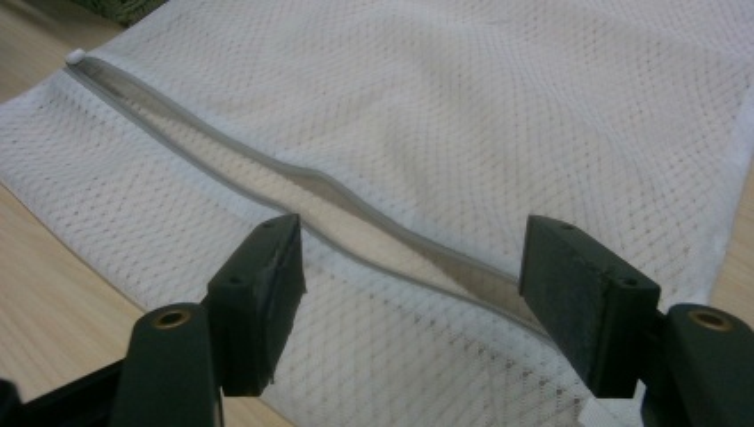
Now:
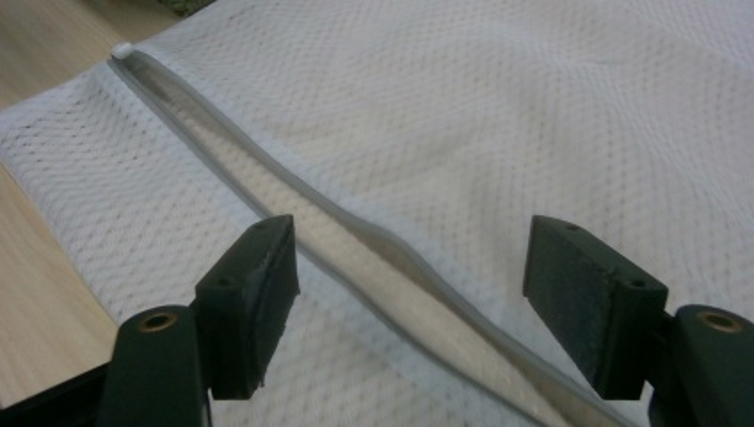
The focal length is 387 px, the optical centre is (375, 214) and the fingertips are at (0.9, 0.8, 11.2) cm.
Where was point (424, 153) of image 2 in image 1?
[344, 110]
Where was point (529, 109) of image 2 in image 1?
[430, 66]
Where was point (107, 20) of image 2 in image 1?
[58, 37]
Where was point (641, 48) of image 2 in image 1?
[521, 7]
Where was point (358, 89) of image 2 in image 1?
[286, 68]
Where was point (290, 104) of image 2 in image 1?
[229, 86]
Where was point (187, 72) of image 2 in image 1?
[136, 69]
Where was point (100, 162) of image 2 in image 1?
[67, 152]
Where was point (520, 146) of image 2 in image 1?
[424, 96]
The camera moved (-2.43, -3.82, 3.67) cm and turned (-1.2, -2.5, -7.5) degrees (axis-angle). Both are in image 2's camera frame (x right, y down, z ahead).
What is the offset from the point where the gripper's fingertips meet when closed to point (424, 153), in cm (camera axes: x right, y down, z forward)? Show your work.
Same point in image 1: (344, 110)
Lens distortion: small
Corrected for the turn = (344, 110) rotated by (1.2, 2.5, 7.5) degrees = (375, 99)
Shift in y = 99 - 153 = -54 px
Pixels from centre = 99 - 214 = -115 px
Depth = (focal length * move down - pixels from centre * move ahead) / shift = (387 * (-3.82) - (-115) * 3.67) / (-54) = (-1478.34 - (-422.05)) / (-54) = -1056.29 / (-54) = 19.6 cm
Right of the camera = (x - centre x) * depth / focal length = (424 - 375) * 19.6 / 387 = 2.5 cm
Down from the camera = (y - centre y) * depth / focal length = (153 - 214) * 19.6 / 387 = -3.1 cm
From the fingertips = (right, down, depth) - fingertips = (2.5, -3.1, 19.6) - (0.9, 0.8, 11.2) = (1.6, -3.9, 8.4) cm
If I closed now, would that point be between the fingertips? no
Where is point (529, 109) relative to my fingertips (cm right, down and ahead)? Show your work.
Same point in image 1: (430, 66)
Lens distortion: small
Corrected for the turn = (430, 66) rotated by (1.2, 2.5, 7.5) degrees = (468, 65)
Shift in x = 468 - 529 = -61 px
Pixels from centre = 468 - 375 = 93 px
Depth = (focal length * move right - pixels from centre * move ahead) / shift = (387 * (-2.43) - 93 * 3.67) / (-61) = (-940.41 - 341.31) / (-61) = -1281.72 / (-61) = 21.0 cm
Right of the camera = (x - centre x) * depth / focal length = (529 - 375) * 21.0 / 387 = 8.4 cm
Down from the camera = (y - centre y) * depth / focal length = (109 - 214) * 21.0 / 387 = -5.7 cm
From the fingertips = (right, down, depth) - fingertips = (8.4, -5.7, 21.0) - (0.9, 0.8, 11.2) = (7.5, -6.5, 9.8) cm
If I closed now, would that point be between the fingertips? no
